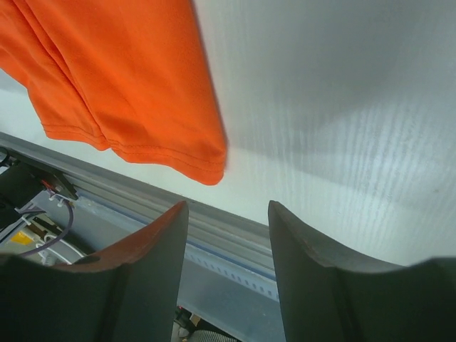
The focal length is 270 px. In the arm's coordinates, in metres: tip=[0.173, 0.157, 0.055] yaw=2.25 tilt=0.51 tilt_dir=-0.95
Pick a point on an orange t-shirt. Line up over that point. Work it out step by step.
Orange t-shirt: pixel (112, 71)
Spot straight below the gripper: (259, 148)
Error right in the picture ≈ -0.105 m
Error up in the picture ≈ 0.029 m
Picture right, in the arm's axes = (cos(yaw), sin(yaw)) = (cos(2.25), sin(2.25)) = (-0.628, 0.778)
Picture up, in the arm's axes = (-sin(yaw), cos(yaw)) = (-0.778, -0.628)
Move = error right × picture right + error up × picture up = -0.105 × (-0.628, 0.778) + 0.029 × (-0.778, -0.628) = (0.043, -0.100) m
New position = tip + move = (0.173, 0.157) + (0.043, -0.100) = (0.216, 0.057) m
Distance to move = √(0.043² + (-0.100)²) = 0.109 m
Already lined up (within 0.02 m)? 0.109 ≥ 0.02, so no
